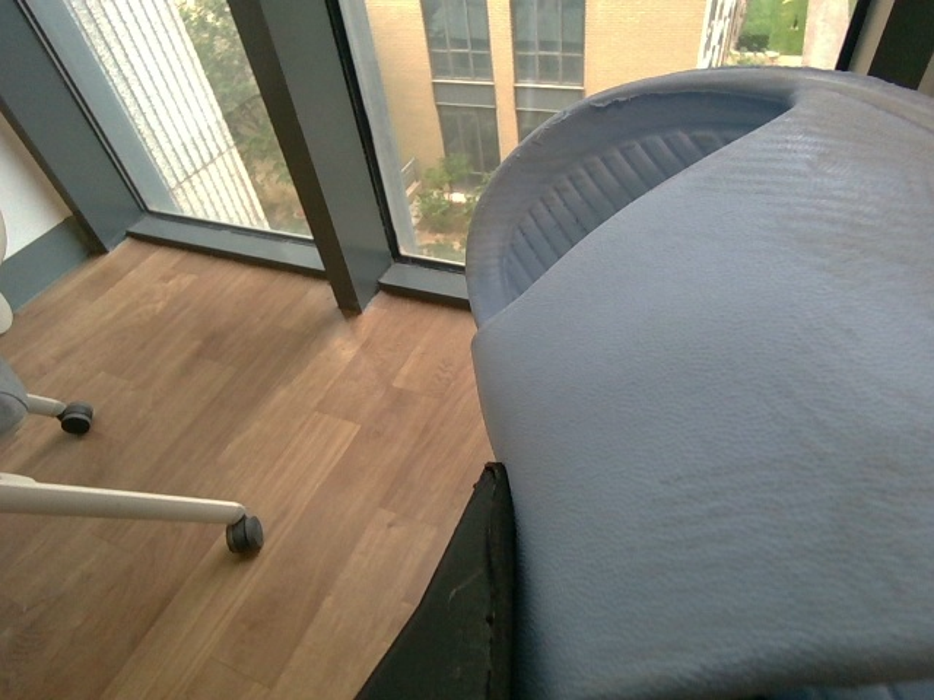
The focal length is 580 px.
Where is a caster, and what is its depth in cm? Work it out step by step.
Position in the image: (244, 535)
Endpoints: (245, 516), (245, 553)
Span in pixels = 553 − 516 = 37 px
Physical span ≈ 5.3 cm
Distance = focal length × physical span ÷ span in pixels = 580 × 5.3 ÷ 37 = 83.1 cm
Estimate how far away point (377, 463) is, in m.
0.957
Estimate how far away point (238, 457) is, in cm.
100.8
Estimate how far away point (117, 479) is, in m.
1.013
